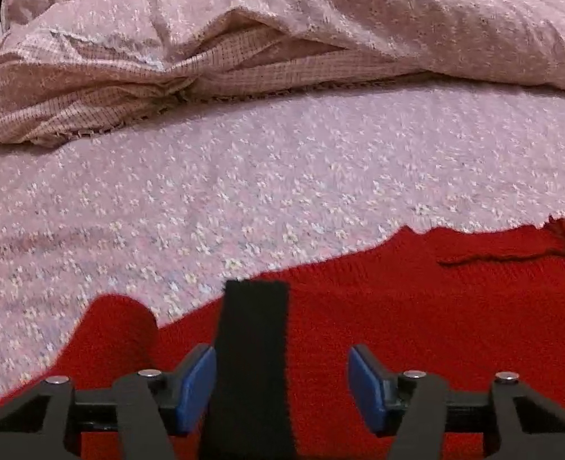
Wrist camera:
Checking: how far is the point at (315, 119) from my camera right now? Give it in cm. 46.6 cm.
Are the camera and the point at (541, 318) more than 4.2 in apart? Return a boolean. True
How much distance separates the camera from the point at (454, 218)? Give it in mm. 322 mm.
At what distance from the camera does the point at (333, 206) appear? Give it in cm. 34.4 cm.
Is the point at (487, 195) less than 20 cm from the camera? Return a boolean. False
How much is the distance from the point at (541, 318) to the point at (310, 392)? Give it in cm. 14.8 cm.
